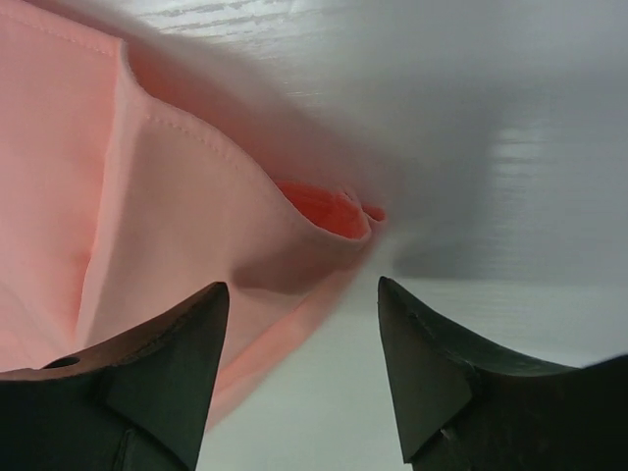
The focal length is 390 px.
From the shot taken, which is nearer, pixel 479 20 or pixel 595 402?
pixel 595 402

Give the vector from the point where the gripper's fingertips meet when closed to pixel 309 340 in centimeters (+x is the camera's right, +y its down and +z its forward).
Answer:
(0.2, 3.3, 4.8)

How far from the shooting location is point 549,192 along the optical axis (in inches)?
4.92

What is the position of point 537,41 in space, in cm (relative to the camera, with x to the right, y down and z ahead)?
(6.0, -5.3, 10.3)

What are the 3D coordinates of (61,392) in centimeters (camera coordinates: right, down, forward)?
(-3.5, 2.1, 5.2)

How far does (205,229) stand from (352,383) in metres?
0.116

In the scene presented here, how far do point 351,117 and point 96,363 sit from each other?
10.0cm

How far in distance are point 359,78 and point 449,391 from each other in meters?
0.093

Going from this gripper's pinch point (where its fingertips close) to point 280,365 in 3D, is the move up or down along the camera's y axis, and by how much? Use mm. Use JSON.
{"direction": "down", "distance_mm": 51}

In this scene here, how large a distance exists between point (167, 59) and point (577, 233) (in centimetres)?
15.3

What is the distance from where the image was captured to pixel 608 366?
0.119 ft

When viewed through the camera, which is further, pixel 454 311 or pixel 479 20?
pixel 454 311

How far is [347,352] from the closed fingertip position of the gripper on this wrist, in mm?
63

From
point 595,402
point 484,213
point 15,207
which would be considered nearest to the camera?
point 595,402

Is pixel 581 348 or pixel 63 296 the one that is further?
pixel 63 296

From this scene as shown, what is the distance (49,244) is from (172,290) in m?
0.064

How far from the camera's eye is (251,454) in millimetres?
288

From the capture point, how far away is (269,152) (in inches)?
5.67

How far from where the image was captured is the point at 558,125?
114 mm

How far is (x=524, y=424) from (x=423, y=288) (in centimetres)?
11.0

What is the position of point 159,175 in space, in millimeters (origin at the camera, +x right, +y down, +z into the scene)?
(-58, -23, 143)

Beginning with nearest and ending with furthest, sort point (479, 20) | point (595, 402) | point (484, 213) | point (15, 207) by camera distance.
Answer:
point (595, 402)
point (479, 20)
point (484, 213)
point (15, 207)

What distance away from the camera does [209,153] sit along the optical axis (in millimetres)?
137

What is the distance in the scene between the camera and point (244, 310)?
0.553ft

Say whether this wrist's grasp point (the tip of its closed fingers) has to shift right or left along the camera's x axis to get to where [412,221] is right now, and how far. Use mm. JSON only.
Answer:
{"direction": "right", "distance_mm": 41}

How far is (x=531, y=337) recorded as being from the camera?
0.160 metres

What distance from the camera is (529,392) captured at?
0.044 meters
